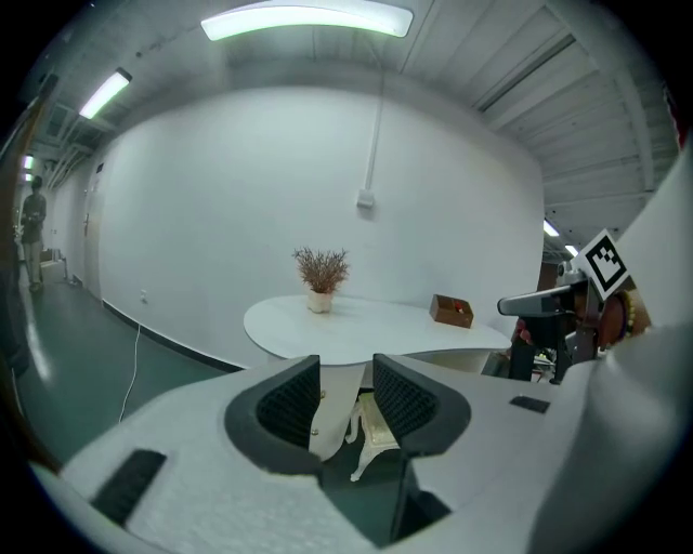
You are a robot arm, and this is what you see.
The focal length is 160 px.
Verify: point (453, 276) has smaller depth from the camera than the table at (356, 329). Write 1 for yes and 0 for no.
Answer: 0
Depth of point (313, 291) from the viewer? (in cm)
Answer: 63.4 cm
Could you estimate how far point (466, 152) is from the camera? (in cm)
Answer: 91.5 cm
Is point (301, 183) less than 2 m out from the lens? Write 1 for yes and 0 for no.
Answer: 1
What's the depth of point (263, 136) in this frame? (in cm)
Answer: 81.9 cm
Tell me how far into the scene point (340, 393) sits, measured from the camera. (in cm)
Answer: 50.1 cm
